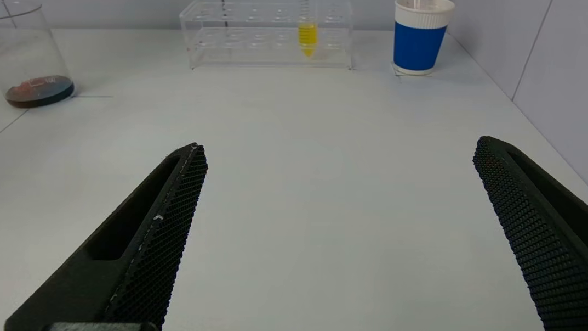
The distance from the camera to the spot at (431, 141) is 371 millimeters.
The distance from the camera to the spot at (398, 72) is 501 millimeters.
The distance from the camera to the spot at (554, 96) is 360 millimeters.
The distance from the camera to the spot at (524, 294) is 230 millimeters.
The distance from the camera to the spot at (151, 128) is 402 millimeters.
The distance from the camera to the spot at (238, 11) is 646 millimeters.
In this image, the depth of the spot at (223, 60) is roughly 533 millimeters.
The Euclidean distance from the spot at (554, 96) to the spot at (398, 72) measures 198 millimeters.
